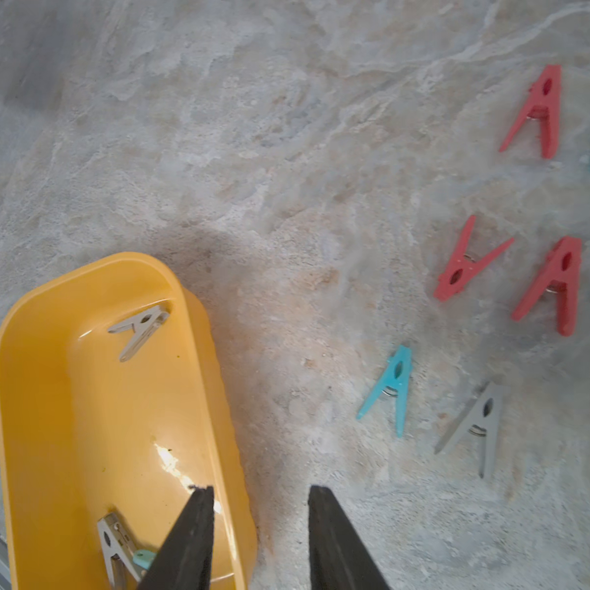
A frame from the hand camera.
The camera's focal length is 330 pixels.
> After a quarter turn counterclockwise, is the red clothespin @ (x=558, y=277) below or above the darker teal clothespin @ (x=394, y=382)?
Above.
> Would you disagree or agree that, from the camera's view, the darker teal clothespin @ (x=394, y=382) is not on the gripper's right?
Disagree.
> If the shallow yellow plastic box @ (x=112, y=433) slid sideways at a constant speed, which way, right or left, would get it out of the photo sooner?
Left.
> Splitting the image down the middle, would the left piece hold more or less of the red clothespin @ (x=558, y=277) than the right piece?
Less.
